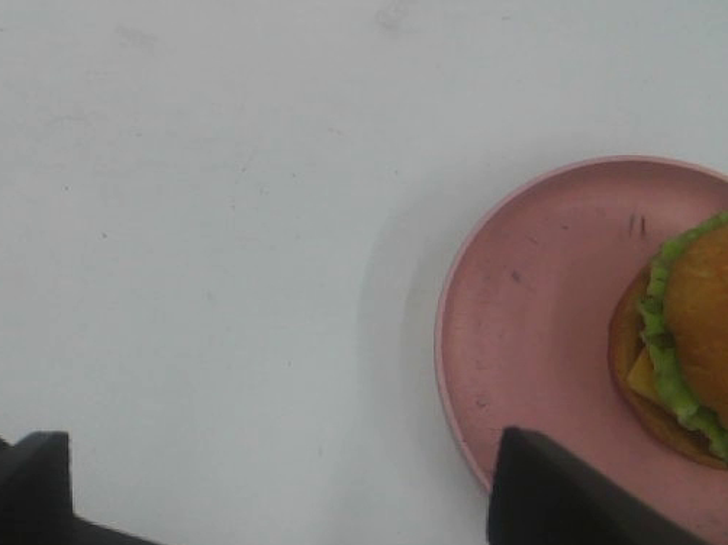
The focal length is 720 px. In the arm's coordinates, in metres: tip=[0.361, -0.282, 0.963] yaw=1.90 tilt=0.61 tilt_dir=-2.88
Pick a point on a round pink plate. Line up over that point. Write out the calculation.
Round pink plate: pixel (527, 323)
Spot straight below the gripper: (246, 475)
Error right in the image: about 0.132 m
Error up in the image: about 0.069 m
Image right, in the arm's axes = (cos(yaw), sin(yaw)) = (cos(1.90), sin(1.90)) = (-0.323, 0.946)
Image up, in the arm's axes = (-sin(yaw), cos(yaw)) = (-0.946, -0.323)
Move = error right * image right + error up * image up = 0.132 * (-0.323, 0.946) + 0.069 * (-0.946, -0.323) = (-0.108, 0.103) m
Target = tip + move = (0.361, -0.282) + (-0.108, 0.103) = (0.253, -0.179) m
Distance to move = sqrt((-0.108)^2 + 0.103^2) = 0.149 m
Lined up before the move (within 0.02 m)? 0.149 >= 0.02, so no
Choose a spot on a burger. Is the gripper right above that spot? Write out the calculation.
Burger: pixel (691, 341)
Spot straight below the gripper: (246, 475)
Error right in the image: about 0.165 m
Error up in the image: about 0.049 m
Image right, in the arm's axes = (cos(yaw), sin(yaw)) = (cos(1.90), sin(1.90)) = (-0.323, 0.946)
Image up, in the arm's axes = (-sin(yaw), cos(yaw)) = (-0.946, -0.323)
Move = error right * image right + error up * image up = 0.165 * (-0.323, 0.946) + 0.049 * (-0.946, -0.323) = (-0.100, 0.140) m
Target = tip + move = (0.361, -0.282) + (-0.100, 0.140) = (0.261, -0.142) m
Distance to move = sqrt((-0.100)^2 + 0.140^2) = 0.172 m
Lined up (within 0.02 m)? 0.172 >= 0.02, so no
